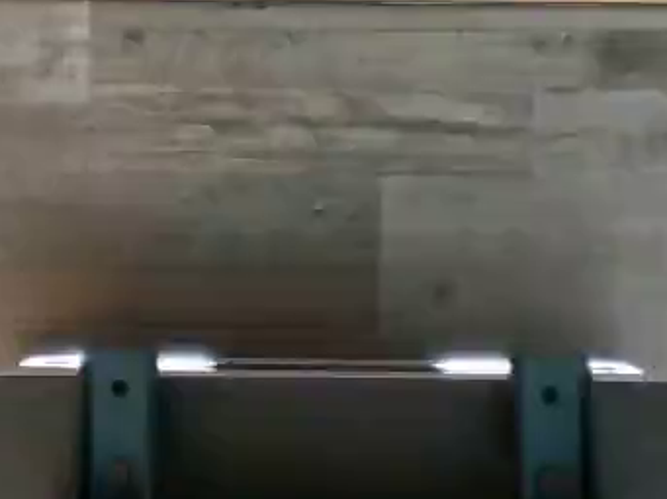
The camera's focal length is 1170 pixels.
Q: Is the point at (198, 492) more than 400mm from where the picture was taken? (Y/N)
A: Y
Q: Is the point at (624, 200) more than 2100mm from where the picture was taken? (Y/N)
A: N
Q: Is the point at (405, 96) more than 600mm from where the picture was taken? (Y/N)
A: Y
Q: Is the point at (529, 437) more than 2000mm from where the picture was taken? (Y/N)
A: N
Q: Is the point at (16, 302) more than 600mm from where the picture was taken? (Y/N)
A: Y
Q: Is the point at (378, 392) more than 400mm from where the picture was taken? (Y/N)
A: Y
